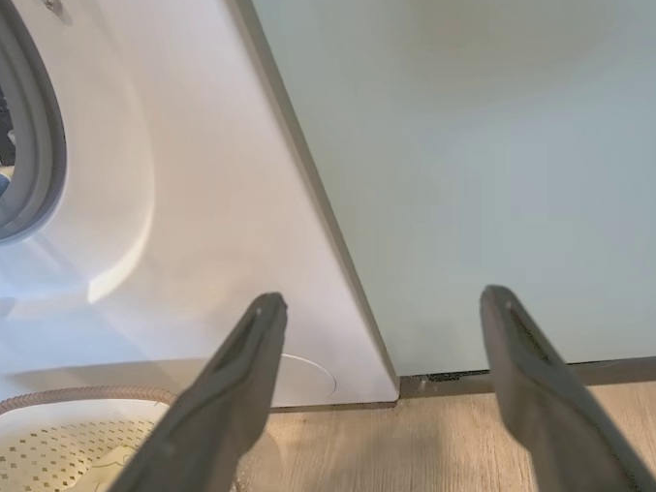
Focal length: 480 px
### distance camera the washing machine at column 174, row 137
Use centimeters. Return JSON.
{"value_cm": 30.0}

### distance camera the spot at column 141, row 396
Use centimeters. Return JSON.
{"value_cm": 47.0}

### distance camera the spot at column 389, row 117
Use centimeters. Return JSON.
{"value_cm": 26.6}

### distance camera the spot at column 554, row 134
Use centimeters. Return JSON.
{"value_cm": 25.6}

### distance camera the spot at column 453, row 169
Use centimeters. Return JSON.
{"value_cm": 28.4}

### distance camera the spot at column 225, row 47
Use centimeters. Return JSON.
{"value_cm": 25.4}

